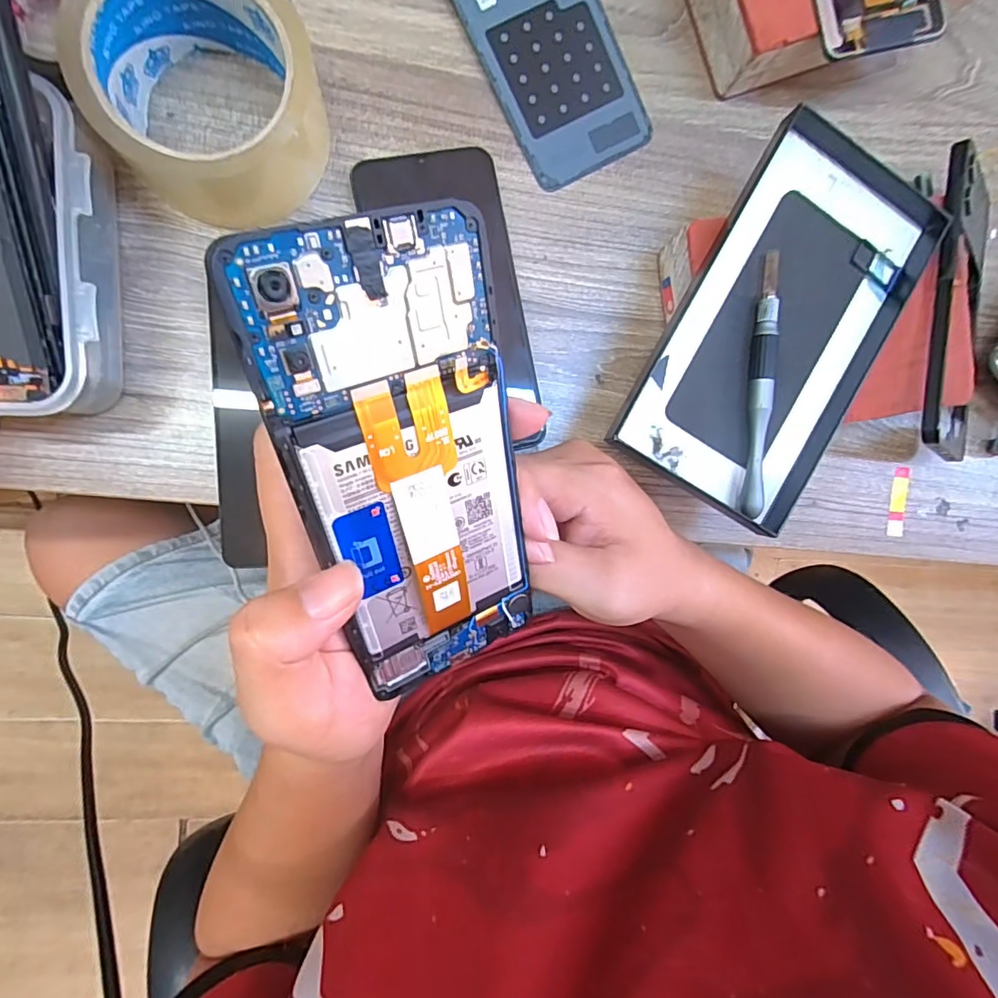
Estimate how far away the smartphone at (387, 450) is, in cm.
17.4
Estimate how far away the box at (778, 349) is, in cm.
27.2
